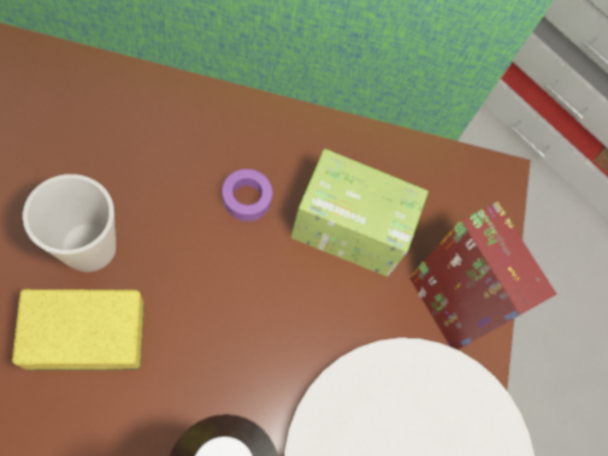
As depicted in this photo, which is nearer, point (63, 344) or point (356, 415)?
point (63, 344)

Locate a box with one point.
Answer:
(359, 213)

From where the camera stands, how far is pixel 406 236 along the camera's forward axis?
0.621 meters

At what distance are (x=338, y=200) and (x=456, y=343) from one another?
191 millimetres

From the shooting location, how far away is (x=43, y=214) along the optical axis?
0.612m

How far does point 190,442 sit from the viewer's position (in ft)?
1.349

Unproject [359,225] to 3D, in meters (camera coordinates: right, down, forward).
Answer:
(0.053, -0.002, 0.620)

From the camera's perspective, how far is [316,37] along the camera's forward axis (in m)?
1.041

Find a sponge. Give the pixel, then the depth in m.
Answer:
(78,330), 0.595 m

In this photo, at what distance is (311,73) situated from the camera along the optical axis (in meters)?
1.128

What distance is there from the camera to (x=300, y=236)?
2.234ft

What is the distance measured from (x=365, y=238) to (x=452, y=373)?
0.543 ft

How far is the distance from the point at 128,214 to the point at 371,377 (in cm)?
30.2

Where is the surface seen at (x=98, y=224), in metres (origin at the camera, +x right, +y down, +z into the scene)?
(-0.209, -0.003, 0.669)

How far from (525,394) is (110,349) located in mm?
1136

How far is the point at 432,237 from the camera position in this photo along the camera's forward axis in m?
0.714

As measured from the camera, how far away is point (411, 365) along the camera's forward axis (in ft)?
2.112
